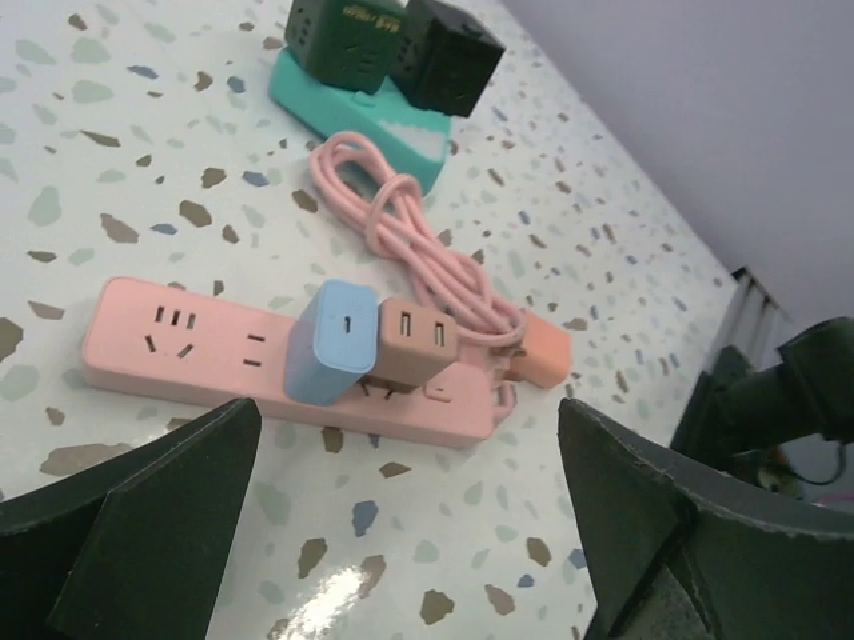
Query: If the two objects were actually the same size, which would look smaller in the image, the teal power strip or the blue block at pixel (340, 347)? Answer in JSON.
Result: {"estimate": "the teal power strip"}
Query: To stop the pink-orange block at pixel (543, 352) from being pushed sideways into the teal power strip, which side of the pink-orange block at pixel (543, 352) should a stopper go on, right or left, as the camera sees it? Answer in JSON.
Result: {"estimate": "left"}
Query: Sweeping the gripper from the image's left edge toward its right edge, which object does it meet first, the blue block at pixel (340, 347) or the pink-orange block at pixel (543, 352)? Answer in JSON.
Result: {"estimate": "the blue block"}
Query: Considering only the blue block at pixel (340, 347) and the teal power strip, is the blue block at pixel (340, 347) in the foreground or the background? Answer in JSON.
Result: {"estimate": "the foreground"}
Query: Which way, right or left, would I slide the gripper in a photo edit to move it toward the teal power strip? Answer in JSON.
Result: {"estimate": "left"}
